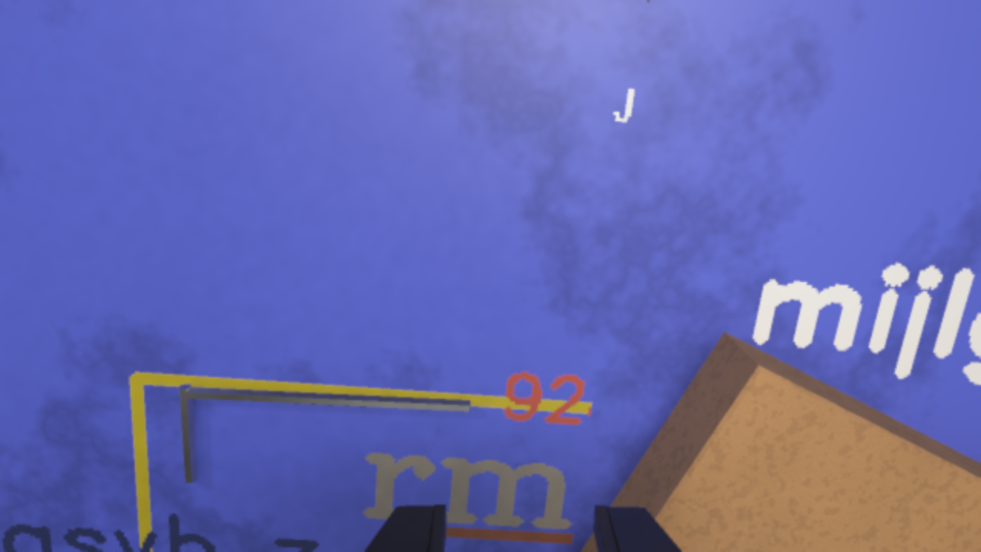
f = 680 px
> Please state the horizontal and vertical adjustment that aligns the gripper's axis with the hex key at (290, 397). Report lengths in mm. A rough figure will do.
Left by 56mm / up by 4mm
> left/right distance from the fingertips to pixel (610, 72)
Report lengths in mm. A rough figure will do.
Right by 21mm
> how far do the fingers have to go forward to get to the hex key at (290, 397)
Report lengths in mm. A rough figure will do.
41mm
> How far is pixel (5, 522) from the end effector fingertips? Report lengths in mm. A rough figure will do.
144mm
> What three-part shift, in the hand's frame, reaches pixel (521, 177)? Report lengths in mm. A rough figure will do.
Right by 1mm / up by 59mm / forward by 47mm
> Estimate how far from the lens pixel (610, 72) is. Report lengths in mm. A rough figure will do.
153mm
